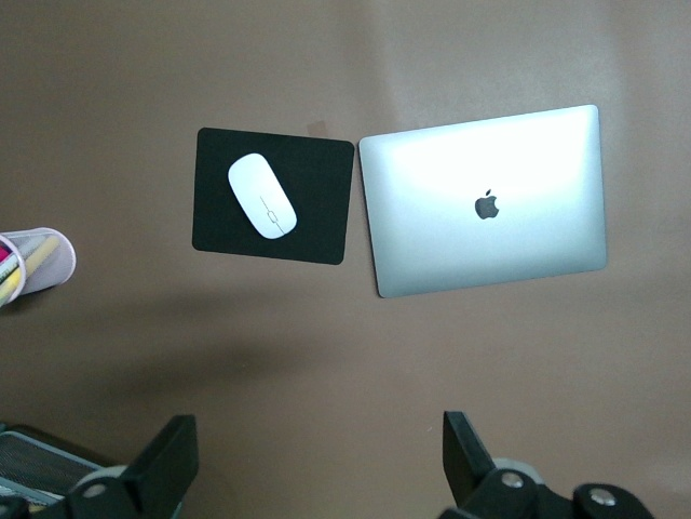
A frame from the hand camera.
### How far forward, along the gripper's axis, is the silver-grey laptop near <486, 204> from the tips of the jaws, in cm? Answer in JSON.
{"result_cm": 38.5}

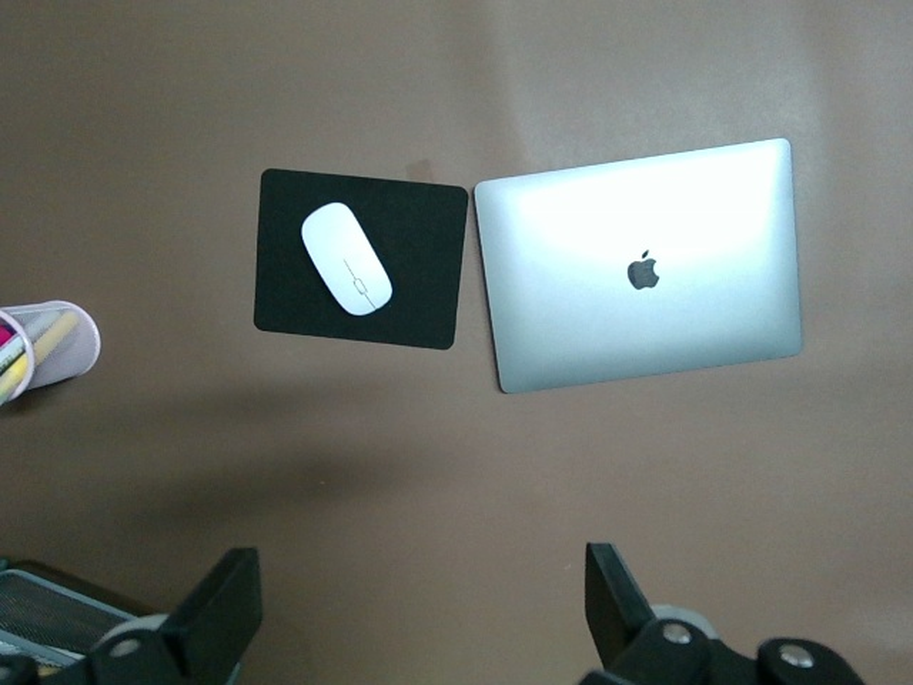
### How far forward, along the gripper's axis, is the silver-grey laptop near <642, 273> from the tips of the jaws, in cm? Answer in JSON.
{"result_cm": 38.5}

